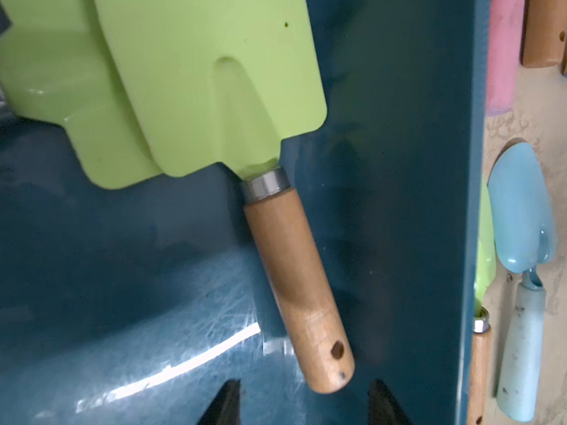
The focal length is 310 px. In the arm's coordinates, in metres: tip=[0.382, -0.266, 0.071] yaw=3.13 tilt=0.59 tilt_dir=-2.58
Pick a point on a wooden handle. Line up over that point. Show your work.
Wooden handle: at (297, 287)
Going straight down, the gripper lands at: (256, 301)
Error right in the image ≈ 0.011 m
Error up in the image ≈ 0.012 m
Image right, in the arm's axes = (cos(yaw), sin(yaw)) = (cos(3.13), sin(3.13)) = (-1.000, 0.012)
Image up, in the arm's axes = (-sin(yaw), cos(yaw)) = (-0.012, -1.000)
Move = error right × image right + error up × image up = 0.011 × (-1.000, 0.012) + 0.012 × (-0.012, -1.000) = (-0.011, -0.012) m
Goal = tip + move = (0.382, -0.266) + (-0.011, -0.012) = (0.371, -0.278) m
Distance to move = √((-0.011)² + (-0.012)²) = 0.016 m
Lined up before moving (within 0.02 m)? 0.016 < 0.02, so yes
